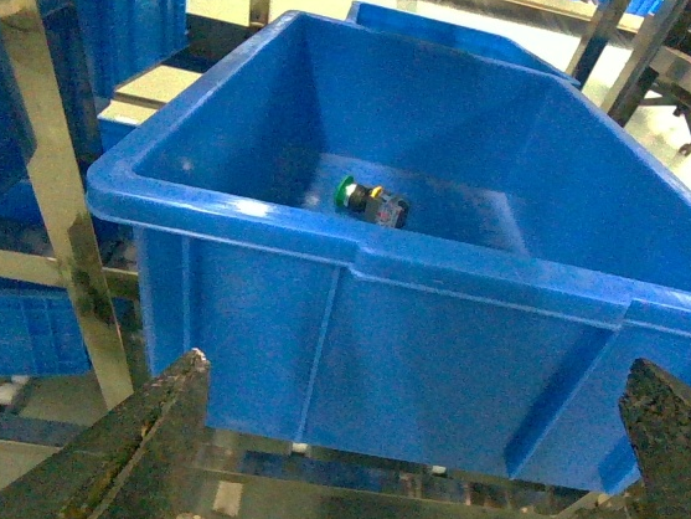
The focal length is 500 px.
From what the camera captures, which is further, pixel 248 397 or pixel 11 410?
pixel 11 410

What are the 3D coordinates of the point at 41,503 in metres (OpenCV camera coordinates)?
(-0.037, 0.030, 0.062)

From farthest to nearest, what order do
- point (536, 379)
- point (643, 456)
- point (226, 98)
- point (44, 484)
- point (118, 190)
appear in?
point (226, 98) → point (536, 379) → point (118, 190) → point (643, 456) → point (44, 484)

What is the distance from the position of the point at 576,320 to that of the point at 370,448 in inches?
5.95

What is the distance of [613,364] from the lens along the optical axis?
24.4 cm

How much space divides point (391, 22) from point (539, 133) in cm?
48.2

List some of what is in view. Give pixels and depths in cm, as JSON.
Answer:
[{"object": "green-capped button", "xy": [370, 201], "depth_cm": 52.6}]

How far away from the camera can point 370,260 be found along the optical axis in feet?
0.67

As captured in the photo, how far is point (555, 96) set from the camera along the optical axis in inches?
23.64

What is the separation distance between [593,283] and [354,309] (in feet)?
0.36

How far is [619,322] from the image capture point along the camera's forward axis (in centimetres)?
21.4

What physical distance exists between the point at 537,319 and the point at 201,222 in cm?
15.7

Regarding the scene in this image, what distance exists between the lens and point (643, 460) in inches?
3.53

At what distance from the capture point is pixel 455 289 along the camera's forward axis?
209 mm

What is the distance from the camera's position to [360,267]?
0.21 m

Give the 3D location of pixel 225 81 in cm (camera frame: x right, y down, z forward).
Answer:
(-7.8, -11.6, 32.7)

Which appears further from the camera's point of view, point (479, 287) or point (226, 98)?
point (226, 98)

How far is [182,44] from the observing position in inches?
38.79
